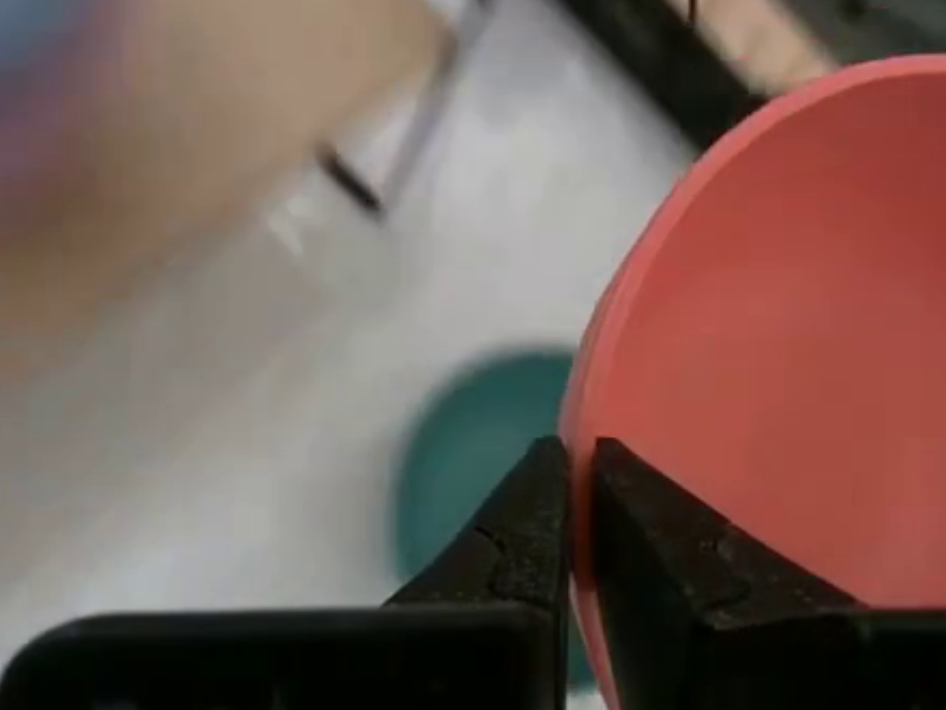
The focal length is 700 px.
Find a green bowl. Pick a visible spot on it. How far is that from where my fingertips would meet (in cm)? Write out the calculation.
Where the fingertips would meet: pixel (578, 472), depth ~ 11.0 cm
Green bowl: pixel (492, 410), depth ~ 38.8 cm
Ahead = object depth - fingertip depth = 38.8 - 11.0 = 27.8 cm
Right of the fingertips ~ -2.2 cm
Down from the fingertips ~ 1.4 cm
Distance = sqrt(ahead**2 + right**2 + down**2) = sqrt(27.8**2 + (-2.2)**2 + 1.4**2) = 27.9 cm
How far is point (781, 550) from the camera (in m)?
0.146
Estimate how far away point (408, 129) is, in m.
0.414
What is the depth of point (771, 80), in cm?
54.8
